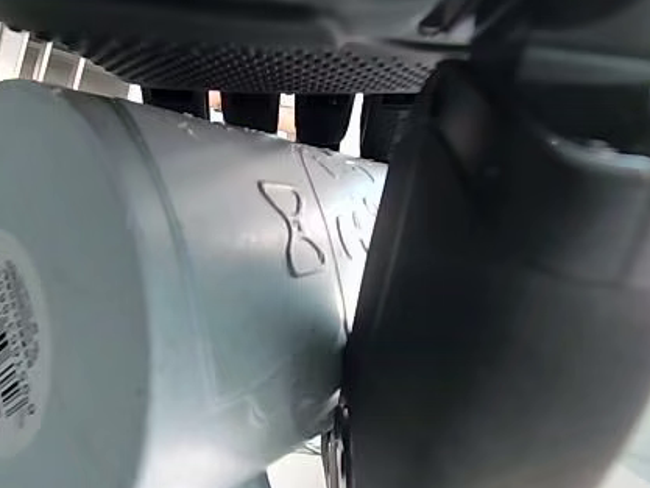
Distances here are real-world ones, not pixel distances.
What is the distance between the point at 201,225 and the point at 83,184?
0.053ft

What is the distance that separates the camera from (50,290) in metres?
0.062

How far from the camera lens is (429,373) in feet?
0.206

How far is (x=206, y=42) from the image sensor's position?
0.061 metres

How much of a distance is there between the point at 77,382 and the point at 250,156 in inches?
1.66

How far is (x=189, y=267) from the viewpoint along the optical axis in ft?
0.196

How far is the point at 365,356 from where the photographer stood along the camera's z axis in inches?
2.79

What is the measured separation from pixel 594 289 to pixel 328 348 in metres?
0.039

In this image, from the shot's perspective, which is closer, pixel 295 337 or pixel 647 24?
pixel 647 24

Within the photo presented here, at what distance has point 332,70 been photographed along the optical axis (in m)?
0.074

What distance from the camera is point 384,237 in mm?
65

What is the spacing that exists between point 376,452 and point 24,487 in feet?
0.170

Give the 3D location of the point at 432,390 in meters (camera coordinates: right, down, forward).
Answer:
(0.014, 0.019, 0.063)

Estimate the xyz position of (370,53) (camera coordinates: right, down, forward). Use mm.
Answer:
(6, -27, 66)

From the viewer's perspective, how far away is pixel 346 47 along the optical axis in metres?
0.063

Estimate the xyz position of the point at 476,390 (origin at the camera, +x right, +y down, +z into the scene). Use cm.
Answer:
(1.9, 1.8, 6.0)

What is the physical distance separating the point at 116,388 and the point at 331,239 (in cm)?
4.2

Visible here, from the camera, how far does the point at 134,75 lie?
79 millimetres
